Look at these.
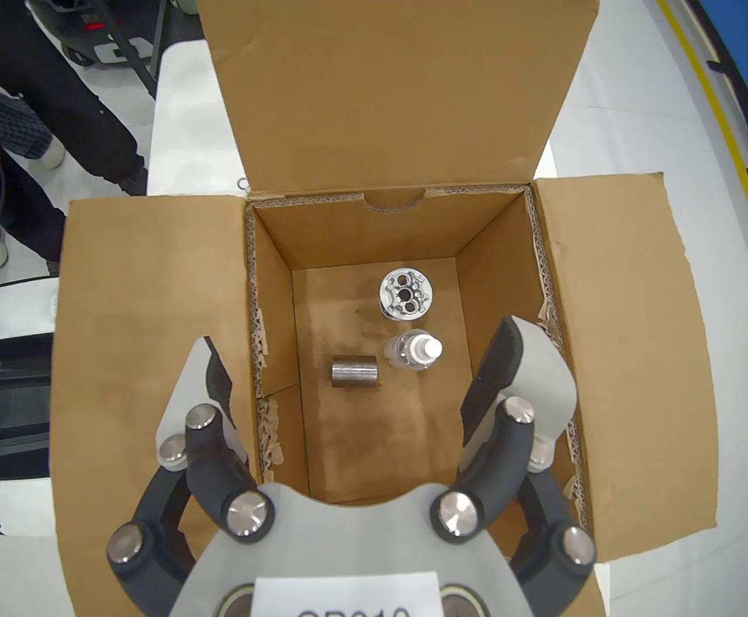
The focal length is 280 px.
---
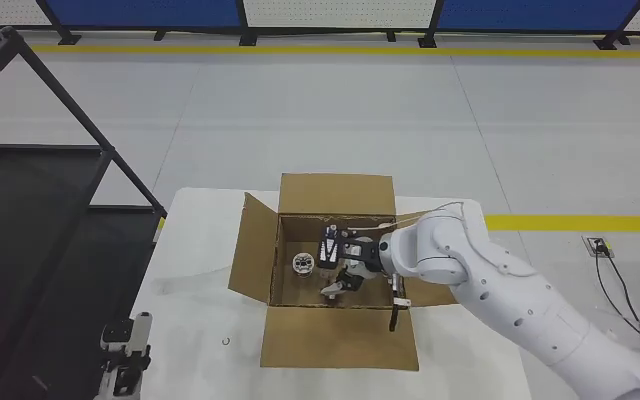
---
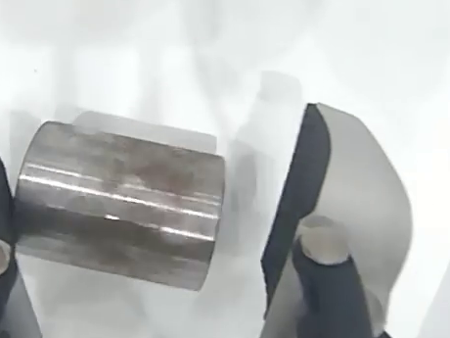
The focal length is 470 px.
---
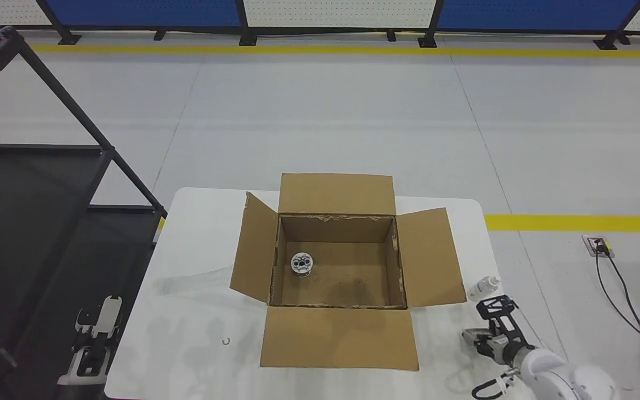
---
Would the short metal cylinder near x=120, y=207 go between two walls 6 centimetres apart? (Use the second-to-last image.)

Yes

